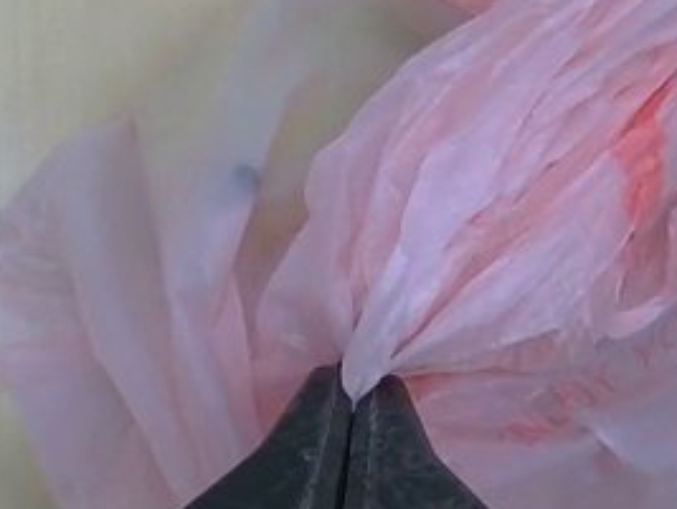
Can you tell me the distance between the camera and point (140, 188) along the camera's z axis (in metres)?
0.24

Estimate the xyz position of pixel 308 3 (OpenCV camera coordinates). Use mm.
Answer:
(-8, -70, 281)

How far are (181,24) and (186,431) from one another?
0.14 meters

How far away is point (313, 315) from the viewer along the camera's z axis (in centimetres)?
14.7

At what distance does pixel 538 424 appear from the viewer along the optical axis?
0.559 ft

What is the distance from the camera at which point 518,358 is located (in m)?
0.15

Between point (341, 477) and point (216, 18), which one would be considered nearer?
point (341, 477)

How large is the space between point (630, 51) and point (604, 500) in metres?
0.08

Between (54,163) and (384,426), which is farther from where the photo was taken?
(54,163)

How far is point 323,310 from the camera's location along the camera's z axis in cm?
14.5

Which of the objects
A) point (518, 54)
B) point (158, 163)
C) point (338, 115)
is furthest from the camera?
point (338, 115)

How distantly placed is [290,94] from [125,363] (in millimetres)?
96

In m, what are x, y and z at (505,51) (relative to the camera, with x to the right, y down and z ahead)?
(0.027, -0.032, 0.157)

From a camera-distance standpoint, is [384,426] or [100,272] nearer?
[384,426]

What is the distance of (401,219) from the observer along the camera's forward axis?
144 mm

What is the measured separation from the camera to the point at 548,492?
173 millimetres

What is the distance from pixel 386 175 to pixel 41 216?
0.13 m

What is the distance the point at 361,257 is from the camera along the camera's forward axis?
143mm

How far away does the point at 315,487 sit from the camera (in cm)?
9.6

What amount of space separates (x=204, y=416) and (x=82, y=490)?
69 mm

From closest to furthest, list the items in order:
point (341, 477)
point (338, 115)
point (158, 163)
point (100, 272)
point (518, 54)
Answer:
1. point (341, 477)
2. point (518, 54)
3. point (100, 272)
4. point (158, 163)
5. point (338, 115)

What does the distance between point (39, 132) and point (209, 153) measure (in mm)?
50

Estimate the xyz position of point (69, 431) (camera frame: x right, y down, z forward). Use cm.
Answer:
(-6.2, 4.1, 23.2)
